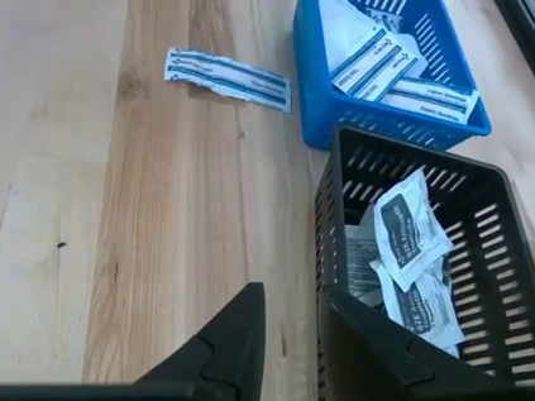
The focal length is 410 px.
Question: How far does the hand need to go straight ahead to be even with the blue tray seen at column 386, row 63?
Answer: 19.9 centimetres.

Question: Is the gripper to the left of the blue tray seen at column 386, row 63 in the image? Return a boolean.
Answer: True

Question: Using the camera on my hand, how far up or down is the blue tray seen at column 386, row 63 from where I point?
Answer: 6.4 centimetres up.

